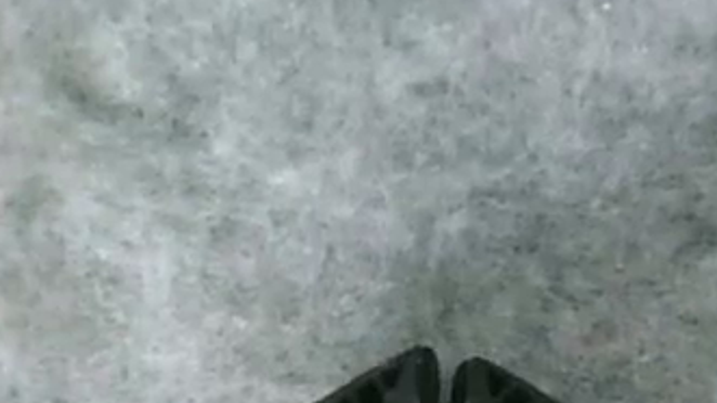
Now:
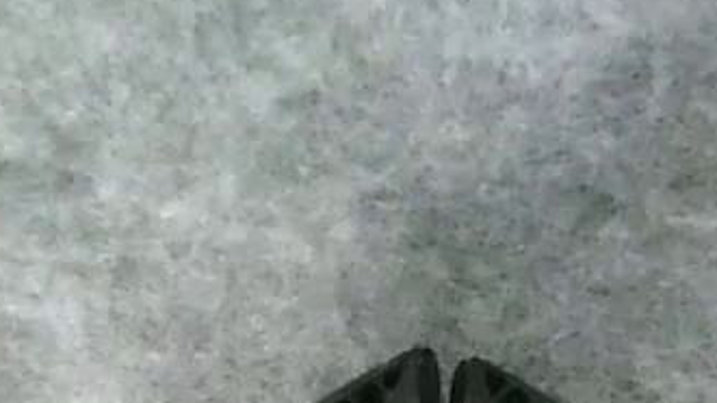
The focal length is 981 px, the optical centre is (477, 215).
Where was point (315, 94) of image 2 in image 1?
[445, 83]
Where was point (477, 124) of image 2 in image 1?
[597, 137]
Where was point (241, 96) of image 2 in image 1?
[374, 74]
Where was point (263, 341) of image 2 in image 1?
[350, 322]
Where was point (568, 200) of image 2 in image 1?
[674, 226]
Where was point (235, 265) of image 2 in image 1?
[335, 242]
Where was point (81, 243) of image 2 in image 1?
[184, 197]
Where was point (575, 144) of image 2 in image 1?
[690, 171]
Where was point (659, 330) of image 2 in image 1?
out of view
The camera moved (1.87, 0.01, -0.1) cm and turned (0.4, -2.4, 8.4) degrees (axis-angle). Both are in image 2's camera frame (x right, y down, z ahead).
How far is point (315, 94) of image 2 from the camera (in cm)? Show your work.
Match in image 1: (445, 83)
Lens distortion: small
With the camera's turn undone = (445, 83) rotated by (-0.4, 2.4, -8.4) degrees = (468, 93)
Shift in x = 468 - 315 = 153 px
Pixels from centre = 468 - 477 = -9 px
Depth = (focal length * move right - pixels from centre * move ahead) / shift = (981 * 1.87 - (-9) * (-0.1)) / 153 = (1834.47 - 0.9) / 153 = 1833.57 / 153 = 12.0 cm
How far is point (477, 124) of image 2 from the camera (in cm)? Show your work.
Match in image 1: (597, 137)
Lens distortion: small
With the camera's turn undone = (597, 137) rotated by (-0.4, 2.4, -8.4) degrees = (626, 124)
Shift in x = 626 - 477 = 149 px
Pixels from centre = 626 - 477 = 149 px
Depth = (focal length * move right - pixels from centre * move ahead) / shift = (981 * 1.87 - 149 * (-0.1)) / 149 = (1834.47 - (-14.9)) / 149 = 1849.37 / 149 = 12.4 cm
